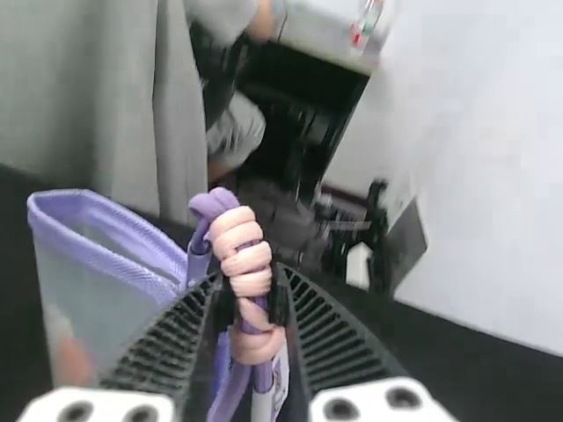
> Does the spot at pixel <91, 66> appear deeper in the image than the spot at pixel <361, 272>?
no
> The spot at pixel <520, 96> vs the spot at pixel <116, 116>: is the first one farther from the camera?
yes
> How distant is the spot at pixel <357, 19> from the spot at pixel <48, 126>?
The estimated distance from the spot at pixel <357, 19> to the spot at pixel <48, 126> is 51.7 inches.
